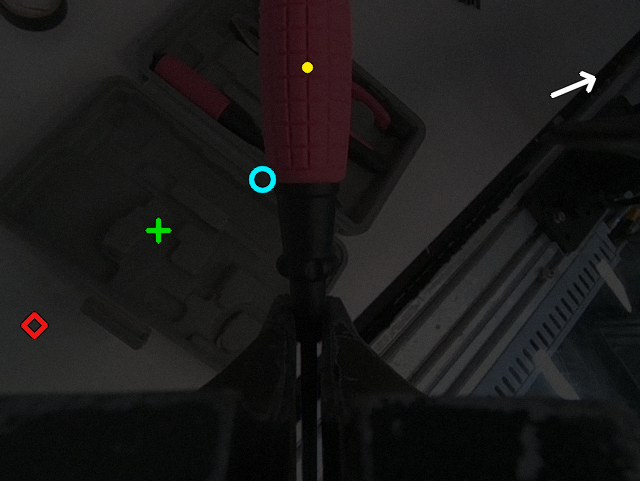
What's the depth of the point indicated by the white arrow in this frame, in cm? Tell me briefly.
About 51.4cm from the camera.
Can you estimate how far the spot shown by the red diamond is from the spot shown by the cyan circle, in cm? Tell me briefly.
It's about 16.9cm.
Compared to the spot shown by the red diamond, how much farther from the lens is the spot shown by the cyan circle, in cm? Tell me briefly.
It's 4.8cm farther away.
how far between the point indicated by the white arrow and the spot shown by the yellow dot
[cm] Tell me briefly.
Looks like 52.7cm.
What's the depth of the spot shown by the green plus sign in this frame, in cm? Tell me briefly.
Around 30.5cm.
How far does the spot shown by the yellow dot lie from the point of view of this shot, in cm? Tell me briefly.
10.4cm.
